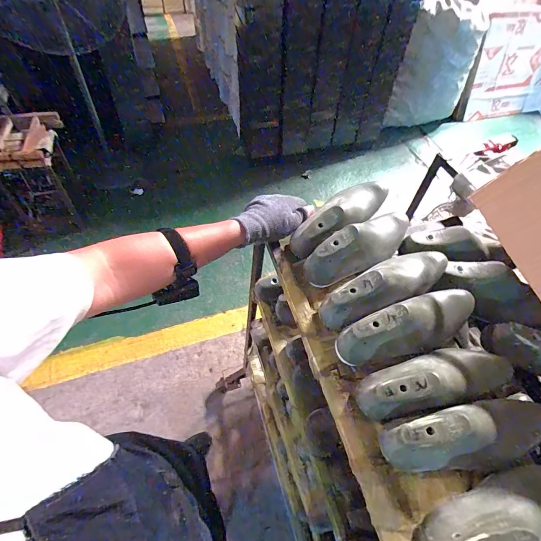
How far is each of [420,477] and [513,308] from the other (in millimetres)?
312

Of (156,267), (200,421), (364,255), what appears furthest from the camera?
(200,421)

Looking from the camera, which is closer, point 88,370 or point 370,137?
point 88,370

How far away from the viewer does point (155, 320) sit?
1.642 metres

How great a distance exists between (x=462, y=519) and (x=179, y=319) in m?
1.467

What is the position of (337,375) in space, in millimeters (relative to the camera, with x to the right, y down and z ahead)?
(95, 148, 466)

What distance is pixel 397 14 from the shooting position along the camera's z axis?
72.44 inches

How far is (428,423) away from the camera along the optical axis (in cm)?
37.8

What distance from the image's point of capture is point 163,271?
46.7cm

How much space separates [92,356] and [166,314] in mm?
365

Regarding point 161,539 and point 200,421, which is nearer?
point 161,539

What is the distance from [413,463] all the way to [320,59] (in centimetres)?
210.7

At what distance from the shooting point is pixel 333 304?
0.464 metres

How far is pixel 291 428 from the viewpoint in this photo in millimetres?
829

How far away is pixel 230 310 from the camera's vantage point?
65.95 inches

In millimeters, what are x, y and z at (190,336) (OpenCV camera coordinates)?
(-382, 316, 1577)

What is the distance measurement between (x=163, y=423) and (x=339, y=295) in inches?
46.50

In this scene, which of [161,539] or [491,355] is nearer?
[161,539]

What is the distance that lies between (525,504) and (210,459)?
44.86 inches

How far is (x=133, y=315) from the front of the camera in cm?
162.7

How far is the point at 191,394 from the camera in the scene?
1.416m

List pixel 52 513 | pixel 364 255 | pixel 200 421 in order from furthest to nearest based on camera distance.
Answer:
pixel 200 421 → pixel 364 255 → pixel 52 513

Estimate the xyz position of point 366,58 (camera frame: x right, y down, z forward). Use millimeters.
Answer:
(577, -1273, 1987)
